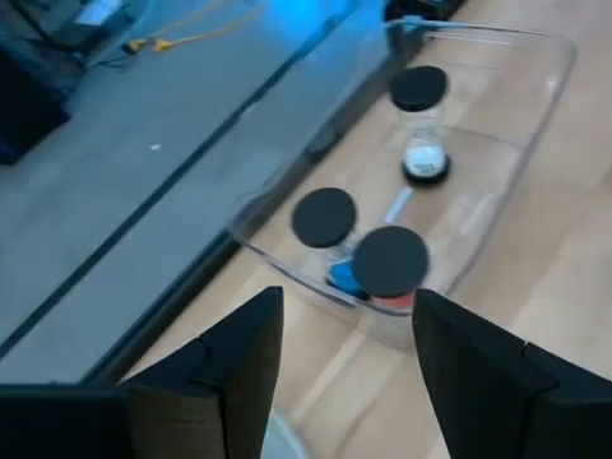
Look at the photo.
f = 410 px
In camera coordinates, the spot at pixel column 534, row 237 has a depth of 0.334 m.
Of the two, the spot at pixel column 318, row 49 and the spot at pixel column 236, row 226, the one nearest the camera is the spot at pixel column 236, row 226.
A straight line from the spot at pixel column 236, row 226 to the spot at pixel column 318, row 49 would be 1.931 m long.
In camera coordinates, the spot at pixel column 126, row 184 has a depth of 1.950 m.
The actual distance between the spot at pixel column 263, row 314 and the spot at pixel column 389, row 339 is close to 0.257 m.
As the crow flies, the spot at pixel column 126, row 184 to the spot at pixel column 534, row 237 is 1.931 m.
